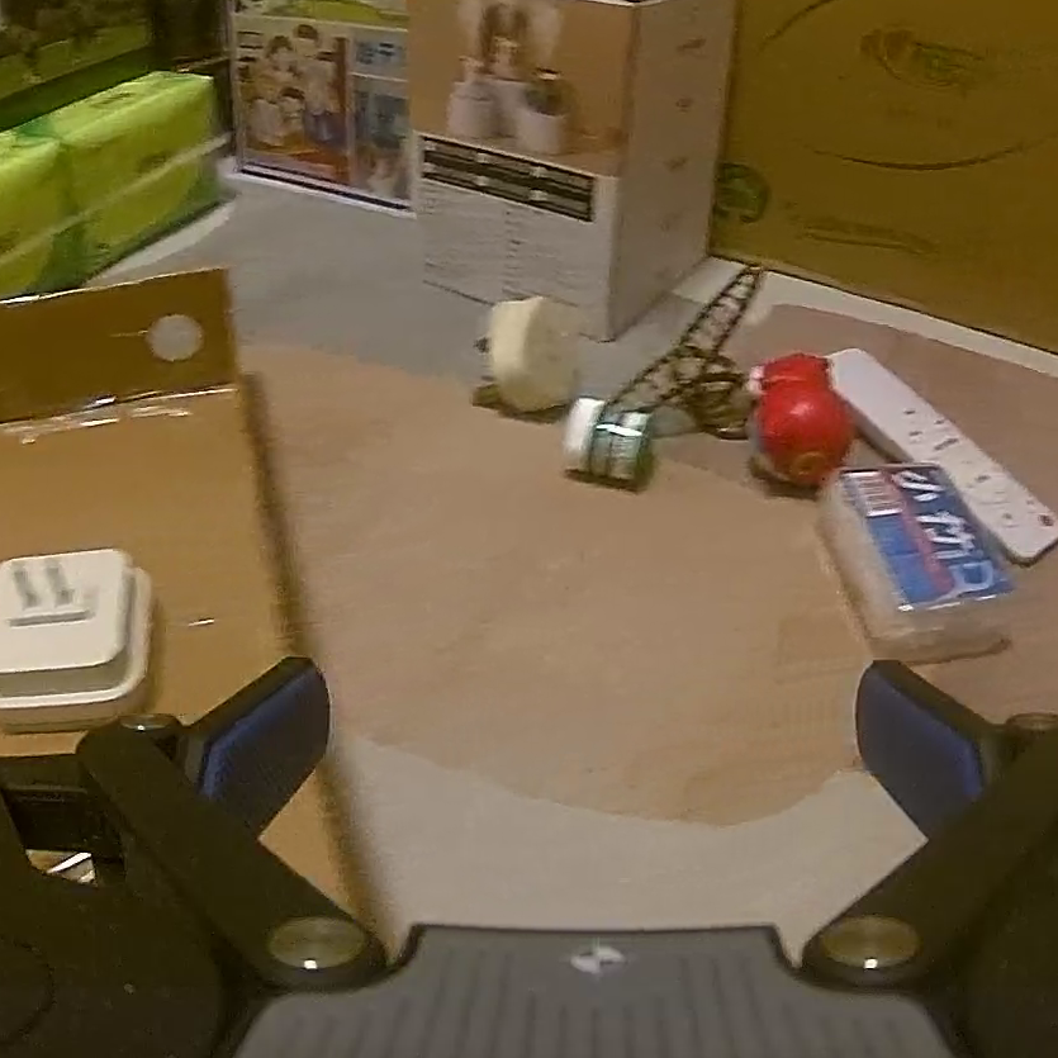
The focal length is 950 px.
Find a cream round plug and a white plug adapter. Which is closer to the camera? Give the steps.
Cream round plug: at (529, 366), depth ~ 41.9 cm
White plug adapter: at (61, 634), depth ~ 27.1 cm
Depths: 27.1 < 41.9
Answer: white plug adapter
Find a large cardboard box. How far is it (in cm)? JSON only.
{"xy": [963, 20], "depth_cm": 44.7}
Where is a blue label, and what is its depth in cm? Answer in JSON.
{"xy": [924, 559], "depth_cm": 33.4}
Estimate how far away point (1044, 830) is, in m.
0.07
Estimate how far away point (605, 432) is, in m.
0.39
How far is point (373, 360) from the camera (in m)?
0.47
